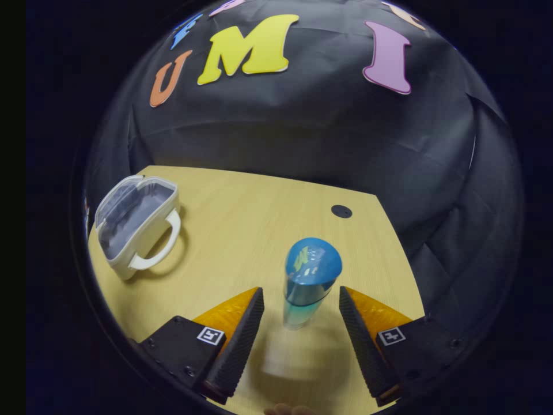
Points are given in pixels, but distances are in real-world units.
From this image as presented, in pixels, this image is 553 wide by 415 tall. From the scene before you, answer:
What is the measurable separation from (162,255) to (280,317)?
0.673 ft

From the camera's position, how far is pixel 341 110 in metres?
0.492

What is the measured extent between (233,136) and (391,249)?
2.011ft

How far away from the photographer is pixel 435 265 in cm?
64.2

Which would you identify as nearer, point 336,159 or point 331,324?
point 331,324

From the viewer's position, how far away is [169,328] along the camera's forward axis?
0.216 feet

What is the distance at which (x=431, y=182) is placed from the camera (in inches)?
21.79

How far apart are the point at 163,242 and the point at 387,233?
50.3cm

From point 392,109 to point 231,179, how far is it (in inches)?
22.81

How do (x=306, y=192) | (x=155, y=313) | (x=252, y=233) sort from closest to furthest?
(x=155, y=313), (x=252, y=233), (x=306, y=192)

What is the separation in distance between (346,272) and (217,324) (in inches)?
10.47

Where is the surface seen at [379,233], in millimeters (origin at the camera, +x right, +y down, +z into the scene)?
(241, 65, 395)

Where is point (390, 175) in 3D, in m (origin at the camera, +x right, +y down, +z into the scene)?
(0.399, -0.140, 0.580)

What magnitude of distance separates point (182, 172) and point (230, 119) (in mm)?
274

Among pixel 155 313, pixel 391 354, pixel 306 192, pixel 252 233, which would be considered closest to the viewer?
pixel 391 354

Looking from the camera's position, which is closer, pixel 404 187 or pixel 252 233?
pixel 252 233

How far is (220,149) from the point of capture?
64.1 centimetres

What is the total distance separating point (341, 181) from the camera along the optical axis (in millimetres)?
633

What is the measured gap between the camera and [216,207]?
0.442m

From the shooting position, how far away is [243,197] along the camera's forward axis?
0.488 m

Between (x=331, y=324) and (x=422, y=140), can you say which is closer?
(x=331, y=324)

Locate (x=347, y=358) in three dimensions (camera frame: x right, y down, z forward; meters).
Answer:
(0.086, 0.222, 0.156)

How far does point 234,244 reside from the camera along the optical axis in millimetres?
339
